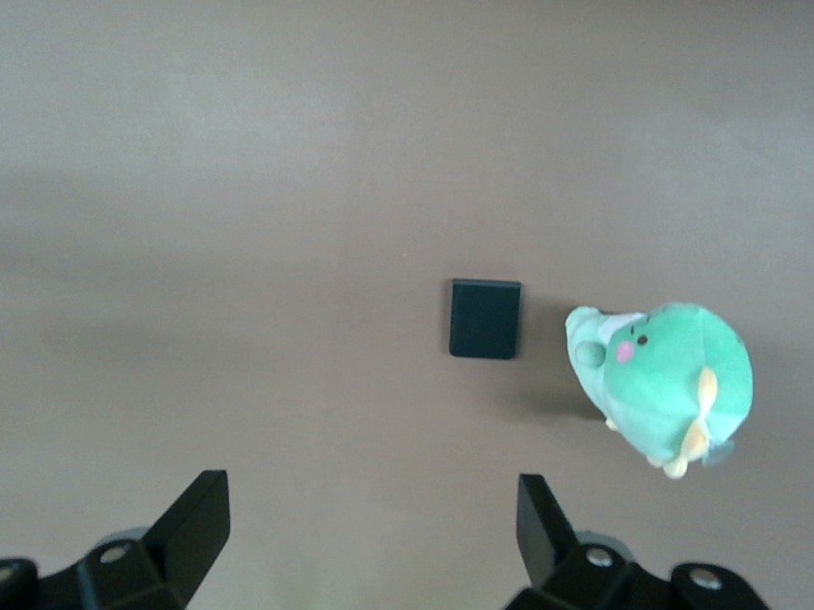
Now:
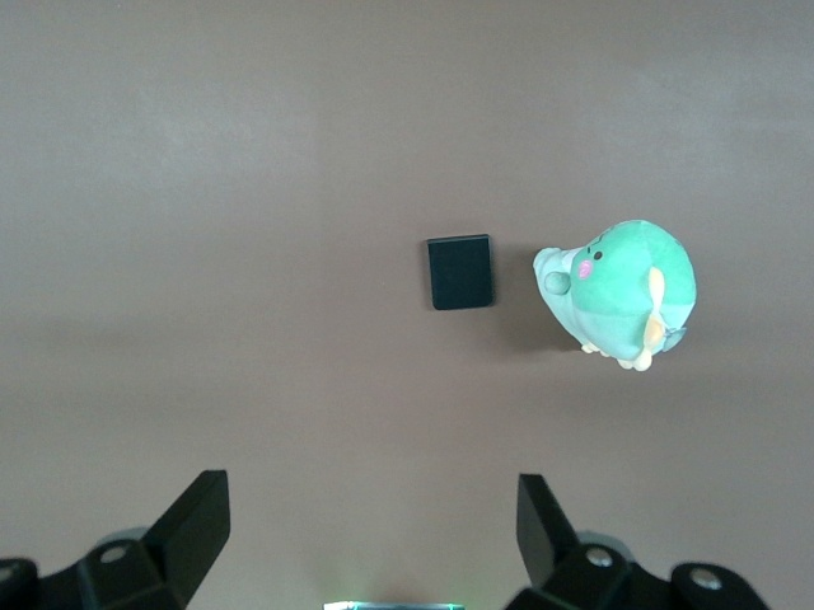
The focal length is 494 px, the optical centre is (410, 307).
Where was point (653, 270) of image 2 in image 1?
[705, 370]
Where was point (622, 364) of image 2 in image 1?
[651, 460]
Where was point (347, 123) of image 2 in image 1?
[384, 141]
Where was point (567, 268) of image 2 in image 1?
[604, 341]
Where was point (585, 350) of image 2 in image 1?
[609, 425]
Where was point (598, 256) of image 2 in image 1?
[642, 340]
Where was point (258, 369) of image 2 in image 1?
[255, 387]
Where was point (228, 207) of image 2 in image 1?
[245, 214]
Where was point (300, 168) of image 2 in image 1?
[327, 183]
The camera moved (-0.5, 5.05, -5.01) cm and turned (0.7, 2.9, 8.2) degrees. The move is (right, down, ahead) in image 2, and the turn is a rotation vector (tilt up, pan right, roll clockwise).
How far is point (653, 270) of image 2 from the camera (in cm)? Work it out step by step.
In image 1: (705, 370)
Lens distortion: small
Corrected for the turn = (705, 370) rotated by (-0.7, -2.9, -8.2) degrees = (679, 334)
Parallax in y = 334 - 270 = 64 px
Pixels from centre = 334 - 307 = 27 px
Depth = (focal length × move down - pixels from centre × move ahead) / parallax = (494 × 5.05 - 27 × (-5.01)) / 64 = (2494.7 - (-135.27)) / 64 = 2629.97 / 64 = 41.1 cm
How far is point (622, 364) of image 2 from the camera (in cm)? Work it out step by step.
In image 1: (651, 460)
Lens distortion: small
Corrected for the turn = (651, 460) rotated by (-0.7, -2.9, -8.2) degrees = (641, 429)
Parallax in y = 429 - 364 = 65 px
Pixels from centre = 429 - 307 = 122 px
Depth = (focal length × move down - pixels from centre × move ahead) / parallax = (494 × 5.05 - 122 × (-5.01)) / 65 = (2494.7 - (-611.22)) / 65 = 3105.92 / 65 = 47.8 cm
